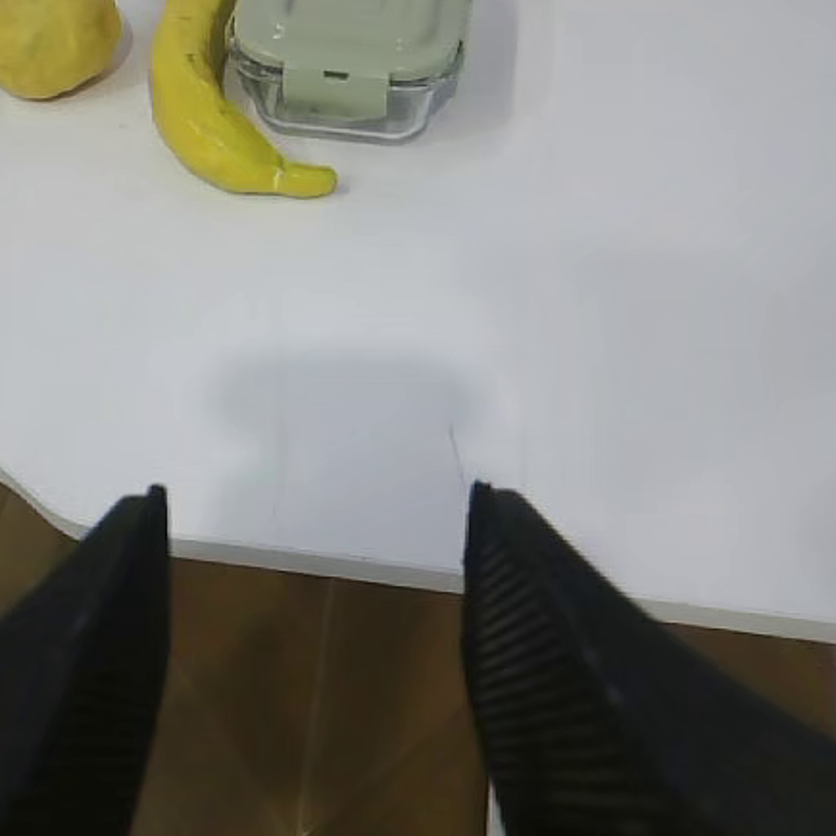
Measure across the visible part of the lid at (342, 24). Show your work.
Actual size ≈ 10.1 cm
Endpoints: (233, 24), (466, 24)
Size in the image = 466 − 233 = 233 px
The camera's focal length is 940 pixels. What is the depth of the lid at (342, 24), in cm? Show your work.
Depth = focal length × actual size ÷ size in the image = 940 × 10.1 ÷ 233 = 40.7 cm
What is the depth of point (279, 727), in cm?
105.9
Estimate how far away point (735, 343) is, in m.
0.388
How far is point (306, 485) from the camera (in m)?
0.347
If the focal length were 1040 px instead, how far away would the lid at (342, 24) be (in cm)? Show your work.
Depth = focal length × actual size ÷ size in the image = 1040 × 10.1 ÷ 233 = 45.1 cm
